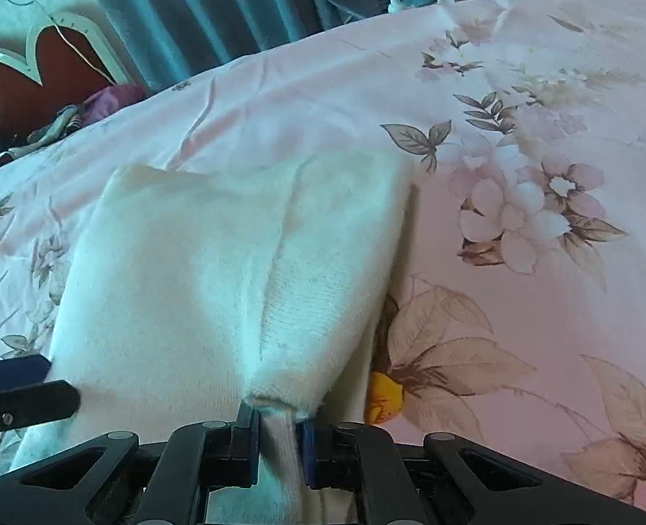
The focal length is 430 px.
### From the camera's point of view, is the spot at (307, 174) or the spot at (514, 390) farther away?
spot at (307, 174)

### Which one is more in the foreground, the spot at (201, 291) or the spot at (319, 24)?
spot at (201, 291)

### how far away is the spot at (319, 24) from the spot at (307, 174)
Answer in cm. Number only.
134.5

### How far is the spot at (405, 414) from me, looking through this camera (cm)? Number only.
16.1

